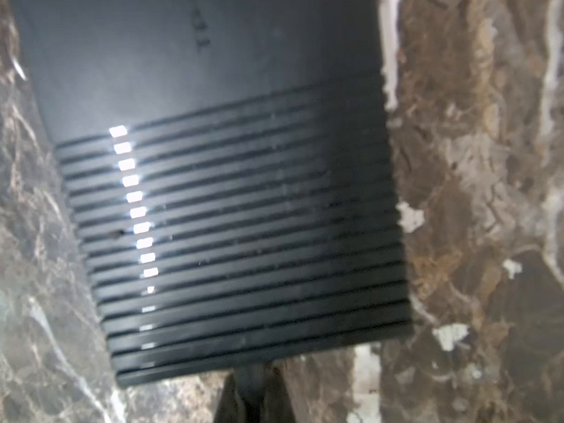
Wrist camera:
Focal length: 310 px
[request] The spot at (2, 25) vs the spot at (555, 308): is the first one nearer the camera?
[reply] yes
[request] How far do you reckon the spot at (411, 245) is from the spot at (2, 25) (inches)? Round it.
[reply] 5 in
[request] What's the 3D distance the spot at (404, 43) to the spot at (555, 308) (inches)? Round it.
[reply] 3 in
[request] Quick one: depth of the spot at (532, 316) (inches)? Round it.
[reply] 4 in
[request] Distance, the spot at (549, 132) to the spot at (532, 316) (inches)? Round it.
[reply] 2 in
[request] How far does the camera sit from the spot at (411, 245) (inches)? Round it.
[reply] 4 in
